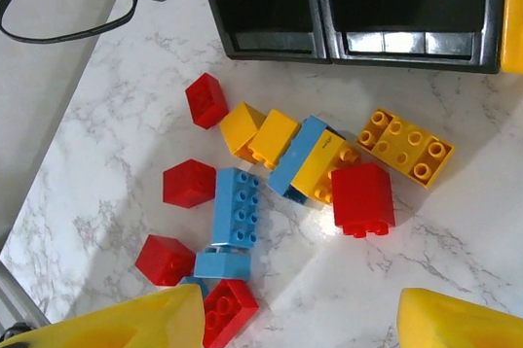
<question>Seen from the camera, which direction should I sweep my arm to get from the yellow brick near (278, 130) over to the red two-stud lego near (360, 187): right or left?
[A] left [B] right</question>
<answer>[B]</answer>
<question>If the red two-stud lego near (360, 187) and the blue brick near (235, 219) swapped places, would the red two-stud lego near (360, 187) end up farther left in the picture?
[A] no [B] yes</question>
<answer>[B]</answer>
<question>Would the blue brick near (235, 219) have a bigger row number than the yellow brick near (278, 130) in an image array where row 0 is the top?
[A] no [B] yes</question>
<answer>[B]</answer>
